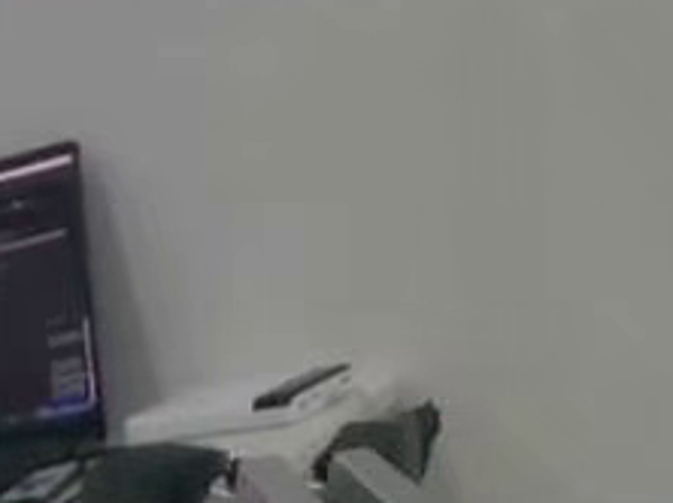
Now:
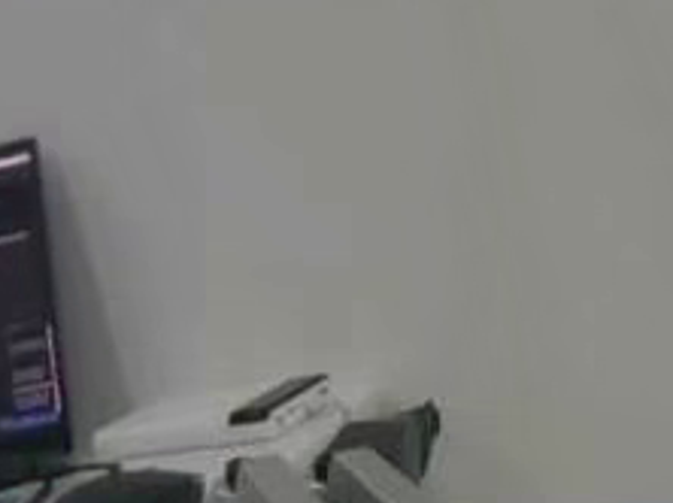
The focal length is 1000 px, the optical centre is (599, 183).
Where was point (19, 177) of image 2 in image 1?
[61, 178]
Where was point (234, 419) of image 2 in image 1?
[259, 405]
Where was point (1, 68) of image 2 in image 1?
[45, 75]
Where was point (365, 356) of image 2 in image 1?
[385, 346]
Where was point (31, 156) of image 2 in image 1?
[73, 157]
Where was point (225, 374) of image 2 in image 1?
[252, 364]
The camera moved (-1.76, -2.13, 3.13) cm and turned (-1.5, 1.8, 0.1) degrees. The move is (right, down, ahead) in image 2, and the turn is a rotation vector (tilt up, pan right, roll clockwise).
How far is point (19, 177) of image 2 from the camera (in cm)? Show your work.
In image 1: (61, 178)
Lens distortion: small
Corrected for the turn = (61, 178) rotated by (1.5, -1.8, -0.1) degrees = (19, 152)
Disparity in y = 152 - 177 = -25 px
Pixels from centre = 152 - 183 = -31 px
Depth = (focal length × move down - pixels from centre × move ahead) / disparity = (1000 × (-2.13) - (-31) × 3.13) / (-25) = (-2130 - (-97.03)) / (-25) = -2032.97 / (-25) = 81.3 cm
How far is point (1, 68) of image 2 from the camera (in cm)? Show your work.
In image 1: (45, 75)
Lens distortion: small
Corrected for the turn = (45, 75) rotated by (1.5, -1.8, -0.1) degrees = (1, 47)
Disparity in y = 47 - 68 = -21 px
Pixels from centre = 47 - 183 = -136 px
Depth = (focal length × move down - pixels from centre × move ahead) / disparity = (1000 × (-2.13) - (-136) × 3.13) / (-21) = (-2130 - (-425.68)) / (-21) = -1704.32 / (-21) = 81.2 cm
